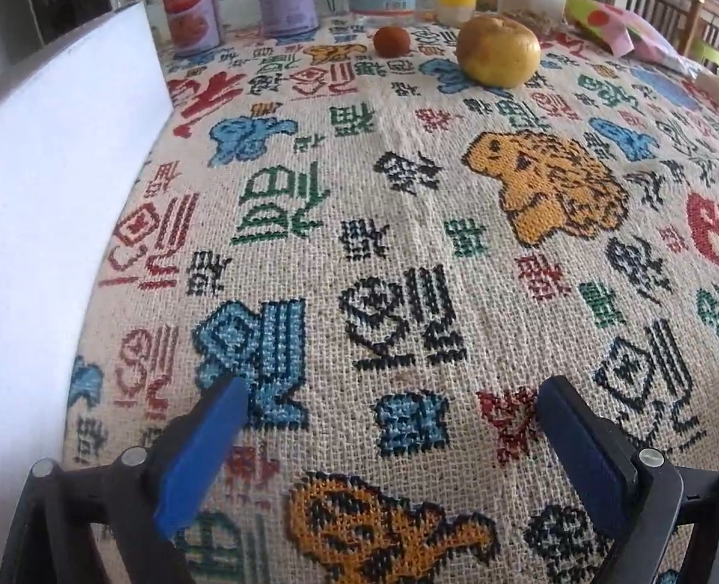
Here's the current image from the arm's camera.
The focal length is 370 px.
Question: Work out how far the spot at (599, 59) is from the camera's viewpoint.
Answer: 29.6cm

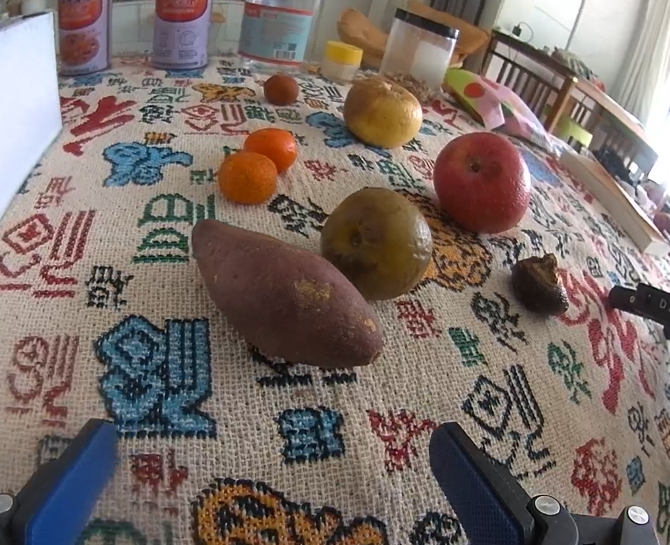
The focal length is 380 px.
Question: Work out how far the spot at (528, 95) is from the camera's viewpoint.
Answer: 183.5cm

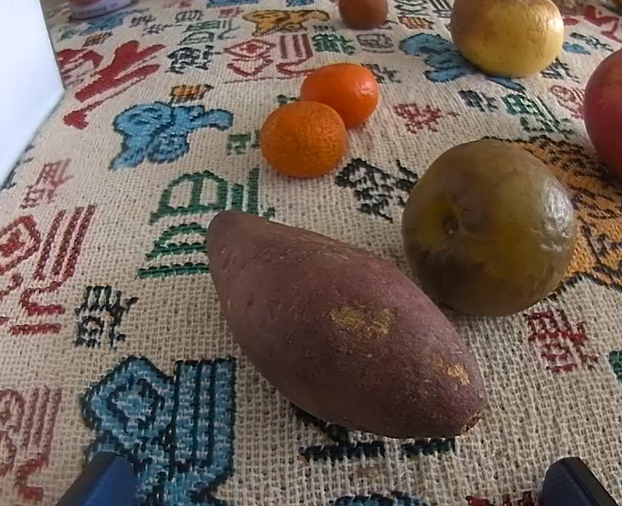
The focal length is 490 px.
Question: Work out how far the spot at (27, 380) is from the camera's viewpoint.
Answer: 12.9cm

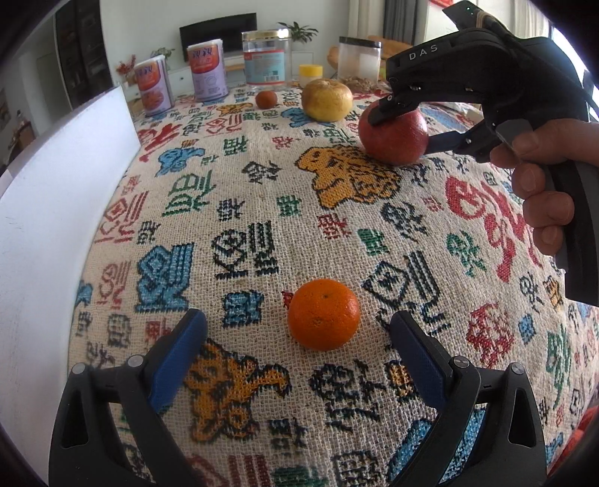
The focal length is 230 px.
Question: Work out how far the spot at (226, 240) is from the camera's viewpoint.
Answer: 14.7cm

